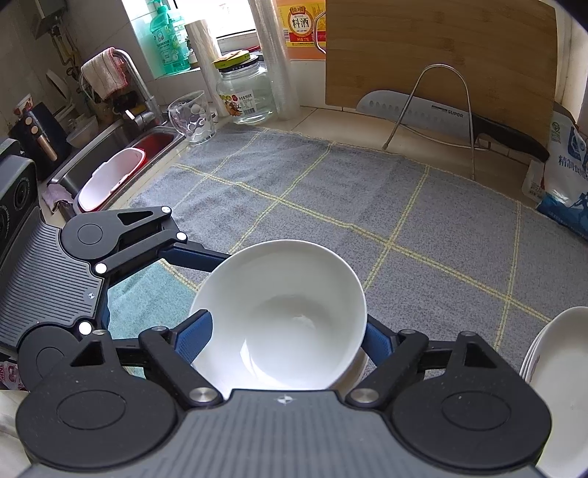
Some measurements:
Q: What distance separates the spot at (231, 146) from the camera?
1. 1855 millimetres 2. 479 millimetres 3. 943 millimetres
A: 2. 479 millimetres
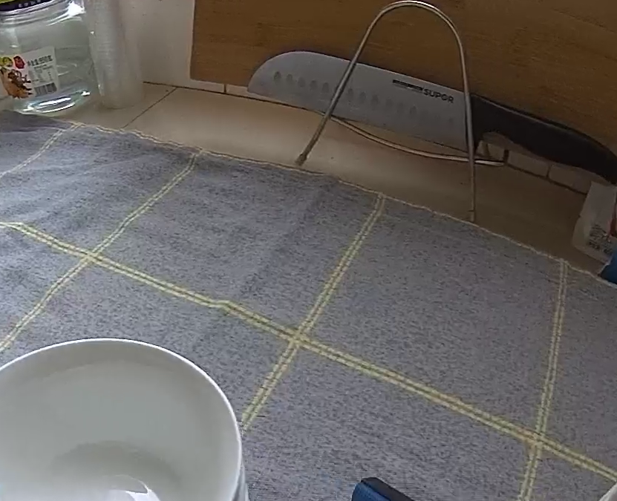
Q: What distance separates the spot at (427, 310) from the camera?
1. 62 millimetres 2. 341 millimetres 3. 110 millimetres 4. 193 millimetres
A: 2. 341 millimetres
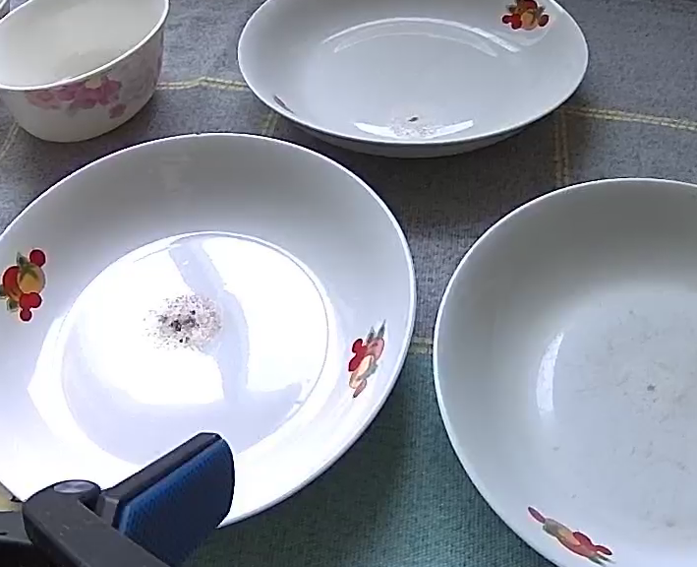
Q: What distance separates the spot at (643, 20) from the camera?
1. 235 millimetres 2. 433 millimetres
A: 2. 433 millimetres
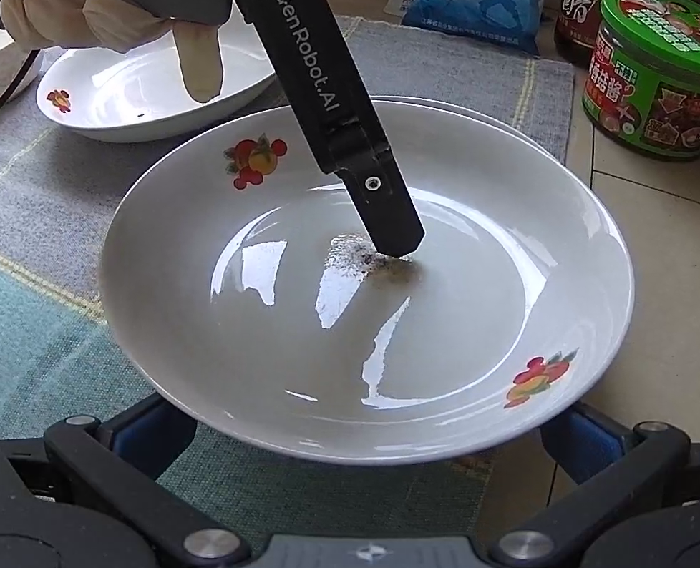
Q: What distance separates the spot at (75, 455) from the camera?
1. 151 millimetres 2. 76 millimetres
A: 2. 76 millimetres
